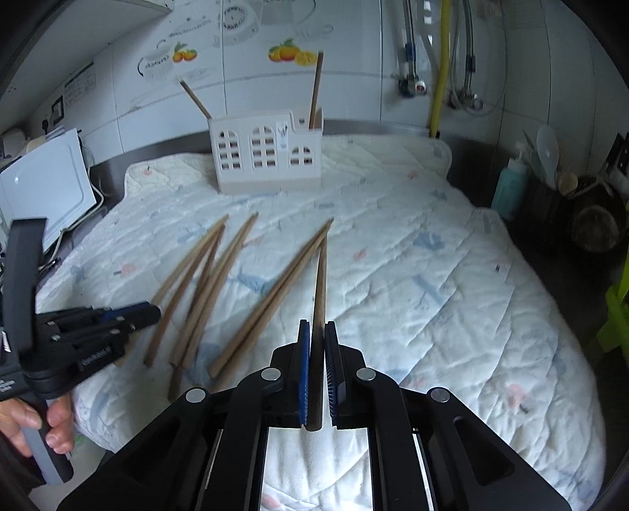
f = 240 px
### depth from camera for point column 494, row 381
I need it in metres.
~0.134 metres.

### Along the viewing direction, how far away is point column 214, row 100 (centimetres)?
~40.2 centimetres.

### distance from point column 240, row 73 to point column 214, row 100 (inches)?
~3.3 inches.

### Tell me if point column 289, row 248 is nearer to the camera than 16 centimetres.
No.

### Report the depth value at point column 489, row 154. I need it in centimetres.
~42.9 centimetres.

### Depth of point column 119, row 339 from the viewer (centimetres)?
~11.7 centimetres.

